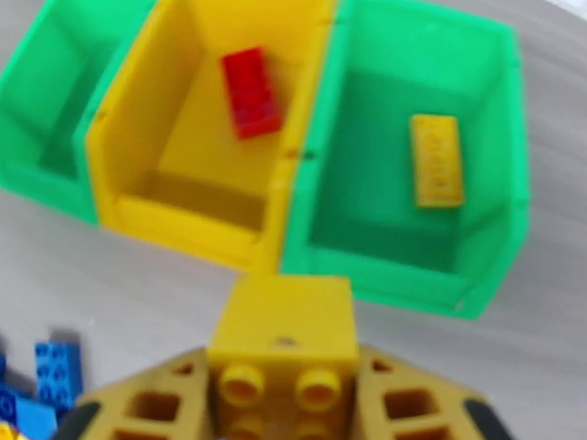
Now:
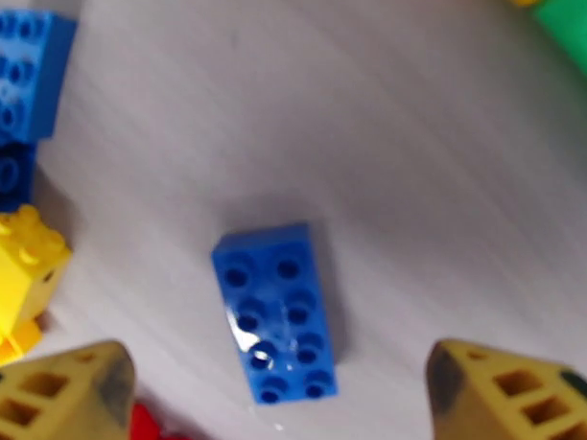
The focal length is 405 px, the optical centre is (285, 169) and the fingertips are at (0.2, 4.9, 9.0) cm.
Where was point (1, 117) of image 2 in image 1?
[54, 397]
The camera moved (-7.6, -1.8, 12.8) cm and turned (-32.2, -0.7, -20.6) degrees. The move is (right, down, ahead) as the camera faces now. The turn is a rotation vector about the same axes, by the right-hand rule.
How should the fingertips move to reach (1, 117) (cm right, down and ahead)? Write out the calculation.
In image 1: (54, 397)
Lens distortion: too large to triangulate
Depth ≈ 11.9 cm
Right of the camera ≈ -10.5 cm
Down from the camera ≈ -1.9 cm
Offset = (right, down, depth) − fingertips = (-10.5, -1.9, 11.9) − (0.2, 4.9, 9.0) = (-10.7, -6.8, 2.9) cm
Would the fingertips close on that exact spot? no
